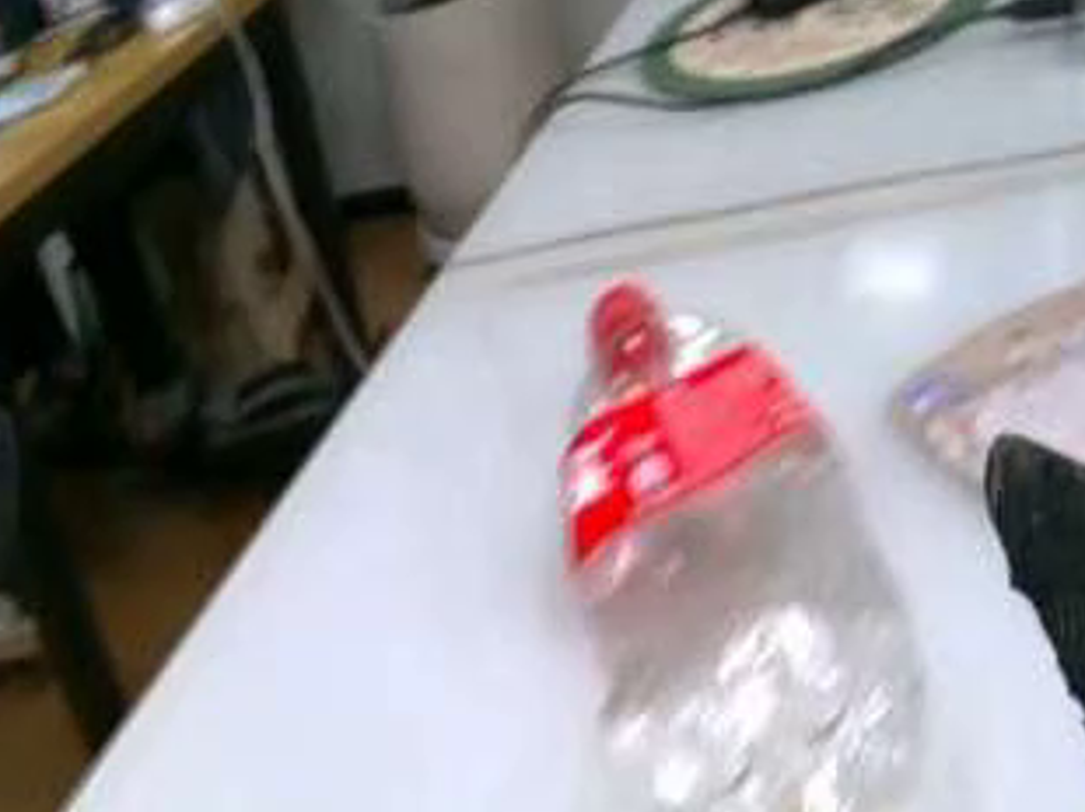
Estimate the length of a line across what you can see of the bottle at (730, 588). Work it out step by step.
True span ≈ 8.7 cm
Edge pixels: (589, 619), (880, 557)
Span in pixels = √((880 − 589)² + (619 − 557)²) = 298 px
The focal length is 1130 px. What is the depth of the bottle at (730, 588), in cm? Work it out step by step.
Distance from the camera = focal length × true span / span in pixels = 1130 × 8.7 / 298 = 33.0 cm
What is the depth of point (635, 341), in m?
0.445
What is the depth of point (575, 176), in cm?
66.9
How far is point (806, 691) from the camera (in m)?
0.310
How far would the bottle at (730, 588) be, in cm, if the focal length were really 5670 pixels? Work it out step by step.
Distance from the camera = focal length × true span / span in pixels = 5670 × 8.7 / 298 = 165.5 cm
